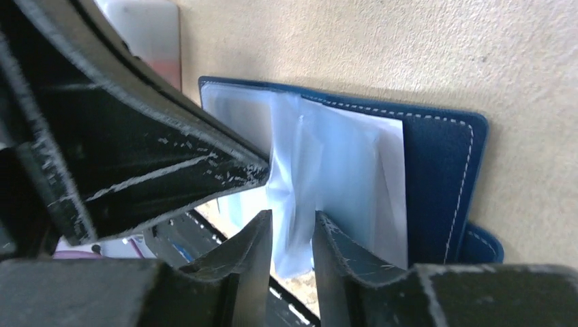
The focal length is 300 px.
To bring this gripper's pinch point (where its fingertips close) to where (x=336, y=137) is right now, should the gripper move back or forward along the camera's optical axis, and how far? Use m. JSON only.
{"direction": "back", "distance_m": 0.025}

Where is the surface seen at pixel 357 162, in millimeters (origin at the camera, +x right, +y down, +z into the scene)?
(25, -2, 119)

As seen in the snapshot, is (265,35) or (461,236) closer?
(461,236)

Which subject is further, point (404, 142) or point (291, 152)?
point (291, 152)

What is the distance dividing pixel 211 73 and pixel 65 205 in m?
0.112

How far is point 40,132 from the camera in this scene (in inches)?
3.34

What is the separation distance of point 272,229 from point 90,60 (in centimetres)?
10.3

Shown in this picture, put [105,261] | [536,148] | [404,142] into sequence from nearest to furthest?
1. [105,261]
2. [536,148]
3. [404,142]

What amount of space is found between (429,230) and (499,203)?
2.6cm

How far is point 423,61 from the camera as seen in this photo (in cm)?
9.9

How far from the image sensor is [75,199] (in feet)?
0.330

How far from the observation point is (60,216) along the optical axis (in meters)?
0.102

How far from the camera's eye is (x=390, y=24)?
102 mm

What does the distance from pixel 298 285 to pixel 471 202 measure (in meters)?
0.129

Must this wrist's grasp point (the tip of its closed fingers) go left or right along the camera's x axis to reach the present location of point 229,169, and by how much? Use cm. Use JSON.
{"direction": "left", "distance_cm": 2.8}

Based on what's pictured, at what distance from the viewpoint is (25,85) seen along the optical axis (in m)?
0.078

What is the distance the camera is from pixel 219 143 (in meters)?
0.127

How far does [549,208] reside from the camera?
89 mm

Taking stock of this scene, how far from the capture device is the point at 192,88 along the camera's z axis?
0.202 metres

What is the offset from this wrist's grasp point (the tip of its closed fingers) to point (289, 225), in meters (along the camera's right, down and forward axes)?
(-0.001, 0.004, 0.004)

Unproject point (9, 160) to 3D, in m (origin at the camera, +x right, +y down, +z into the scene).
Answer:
(-0.087, -0.002, 0.089)

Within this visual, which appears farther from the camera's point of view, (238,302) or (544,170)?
(544,170)

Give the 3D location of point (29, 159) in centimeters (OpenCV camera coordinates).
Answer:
(-8.0, -0.3, 8.8)

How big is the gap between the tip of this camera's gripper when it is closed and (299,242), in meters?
0.015

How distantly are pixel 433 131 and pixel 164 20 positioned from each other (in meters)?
0.174

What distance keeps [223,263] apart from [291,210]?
0.244 feet

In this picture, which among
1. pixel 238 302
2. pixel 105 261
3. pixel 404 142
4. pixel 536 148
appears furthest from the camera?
pixel 404 142
